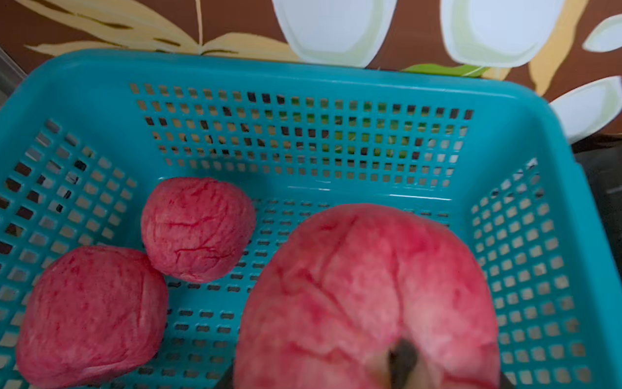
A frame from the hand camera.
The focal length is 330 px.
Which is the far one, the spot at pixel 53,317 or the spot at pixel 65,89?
the spot at pixel 65,89
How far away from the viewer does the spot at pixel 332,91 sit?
22.7 cm
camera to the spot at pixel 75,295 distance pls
20.5 cm
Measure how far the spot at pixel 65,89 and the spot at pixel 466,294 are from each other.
27.8 cm
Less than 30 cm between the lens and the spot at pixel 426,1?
yes
